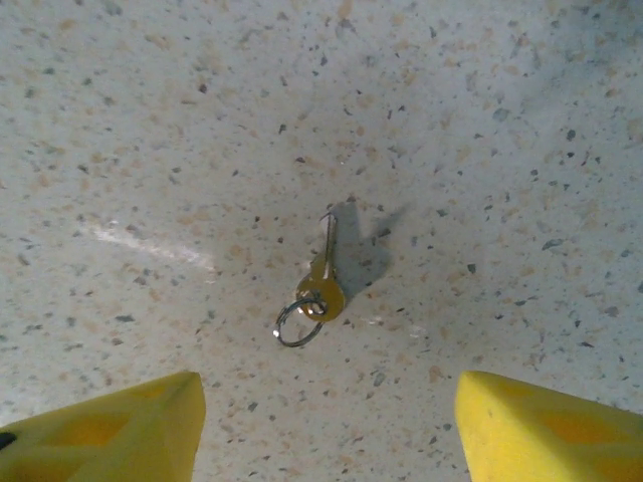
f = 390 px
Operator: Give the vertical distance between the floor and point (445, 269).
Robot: about 0.0 inches
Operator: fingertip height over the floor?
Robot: about 0.9 inches
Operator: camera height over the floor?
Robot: about 4.0 inches
